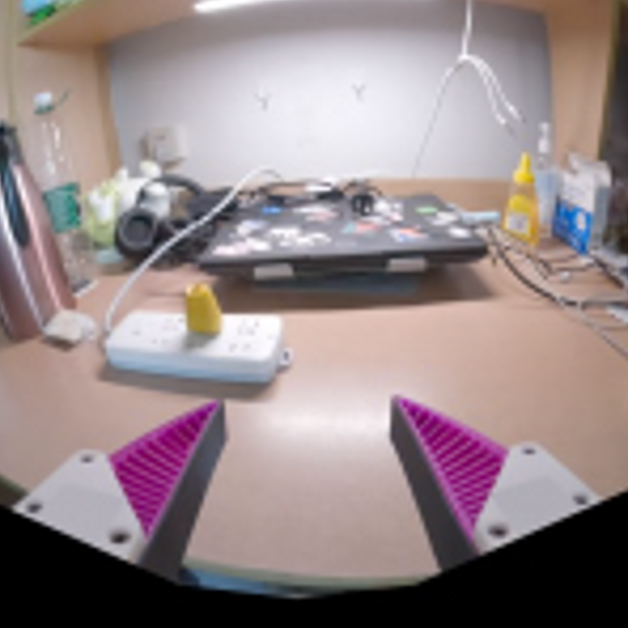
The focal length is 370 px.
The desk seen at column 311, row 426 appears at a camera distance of 284 mm.
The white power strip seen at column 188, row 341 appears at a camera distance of 336 mm.
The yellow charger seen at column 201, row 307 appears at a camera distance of 325 mm.
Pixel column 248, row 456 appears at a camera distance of 261 mm.
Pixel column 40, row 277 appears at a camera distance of 382 mm.
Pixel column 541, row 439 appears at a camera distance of 240 mm.
